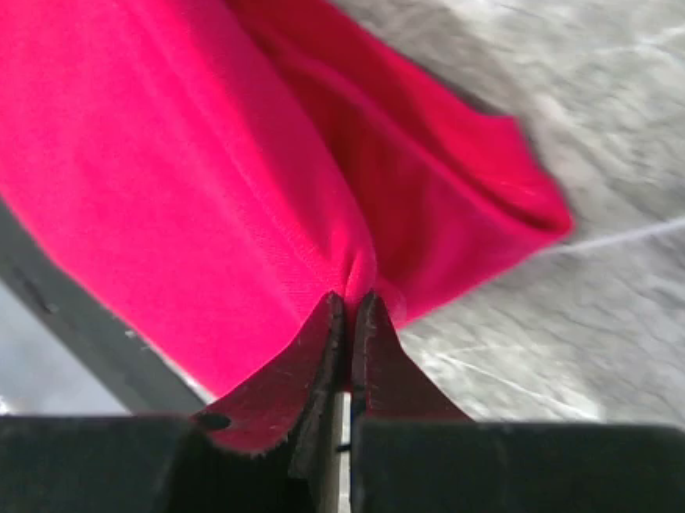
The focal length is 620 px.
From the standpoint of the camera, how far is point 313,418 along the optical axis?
0.081 metres

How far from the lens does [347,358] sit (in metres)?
0.114

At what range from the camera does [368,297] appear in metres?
0.143

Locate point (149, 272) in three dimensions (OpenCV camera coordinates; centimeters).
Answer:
(-8.4, 0.7, 27.4)

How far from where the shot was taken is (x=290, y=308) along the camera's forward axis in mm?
242

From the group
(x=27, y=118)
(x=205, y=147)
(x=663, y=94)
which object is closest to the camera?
(x=663, y=94)

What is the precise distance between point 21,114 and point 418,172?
0.604 feet

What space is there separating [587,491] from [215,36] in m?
0.162

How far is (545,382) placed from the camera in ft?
0.697

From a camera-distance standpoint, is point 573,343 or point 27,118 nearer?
point 573,343

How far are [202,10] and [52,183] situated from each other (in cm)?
14.3

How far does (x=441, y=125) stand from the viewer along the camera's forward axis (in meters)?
0.170

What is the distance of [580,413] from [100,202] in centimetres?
20.8

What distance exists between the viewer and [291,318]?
0.245 meters

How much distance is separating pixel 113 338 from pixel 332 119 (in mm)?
314

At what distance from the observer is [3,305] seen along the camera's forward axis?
0.562 m

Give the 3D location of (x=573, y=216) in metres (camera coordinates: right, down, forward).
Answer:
(0.065, -0.011, 0.169)

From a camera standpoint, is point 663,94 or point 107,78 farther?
point 107,78

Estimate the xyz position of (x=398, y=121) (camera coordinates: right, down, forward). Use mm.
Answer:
(16, -39, 175)

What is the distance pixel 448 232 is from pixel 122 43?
0.134 m

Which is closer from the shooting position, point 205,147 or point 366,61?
point 366,61

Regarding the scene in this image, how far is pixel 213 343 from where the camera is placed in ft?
0.918

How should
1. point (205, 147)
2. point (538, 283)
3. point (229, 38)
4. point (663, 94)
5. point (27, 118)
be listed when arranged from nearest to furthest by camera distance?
point (663, 94) → point (229, 38) → point (538, 283) → point (205, 147) → point (27, 118)
